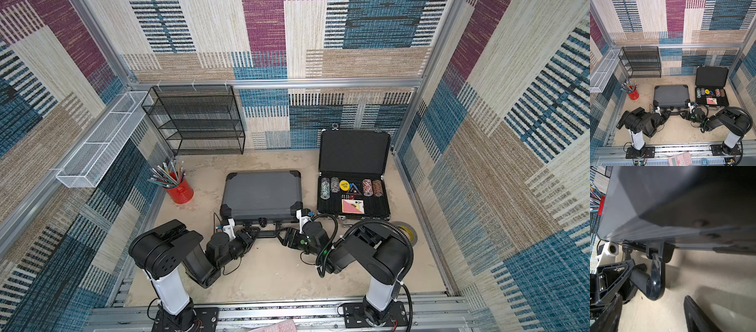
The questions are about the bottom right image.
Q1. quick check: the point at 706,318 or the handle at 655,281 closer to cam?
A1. the point at 706,318

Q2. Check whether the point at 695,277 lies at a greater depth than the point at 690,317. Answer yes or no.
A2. yes

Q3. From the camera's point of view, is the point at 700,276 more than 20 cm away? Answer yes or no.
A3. no

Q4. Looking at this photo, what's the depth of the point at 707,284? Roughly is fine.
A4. 11 cm

